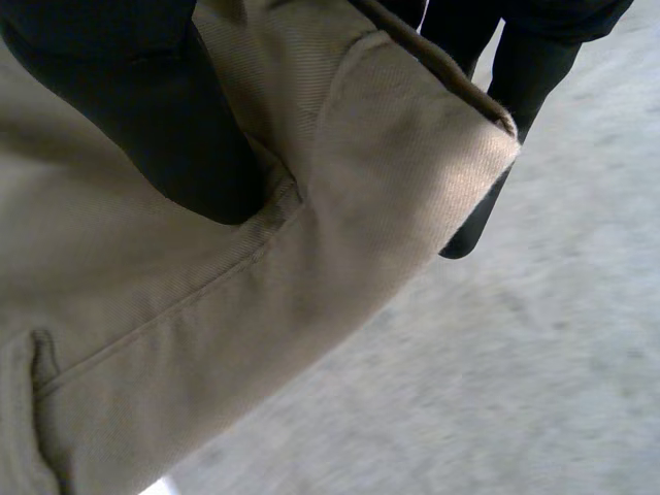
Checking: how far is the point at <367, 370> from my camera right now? 60.2 cm.
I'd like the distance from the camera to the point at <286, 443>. Looks like 59.0 cm.
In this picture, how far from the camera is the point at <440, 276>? It's 62.1 cm away.
